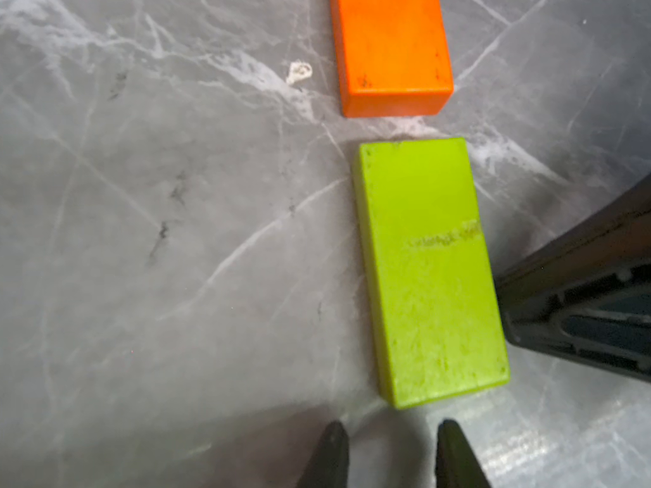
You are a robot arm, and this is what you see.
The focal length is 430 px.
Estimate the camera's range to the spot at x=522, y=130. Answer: 121 mm
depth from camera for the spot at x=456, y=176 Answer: 103 mm
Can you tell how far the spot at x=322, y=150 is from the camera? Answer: 115 mm
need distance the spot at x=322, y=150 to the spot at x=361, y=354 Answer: 51 mm
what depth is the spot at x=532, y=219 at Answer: 116 mm
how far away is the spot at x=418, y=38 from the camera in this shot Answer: 107 mm
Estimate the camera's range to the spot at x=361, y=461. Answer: 104 mm
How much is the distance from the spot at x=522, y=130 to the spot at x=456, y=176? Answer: 36 mm
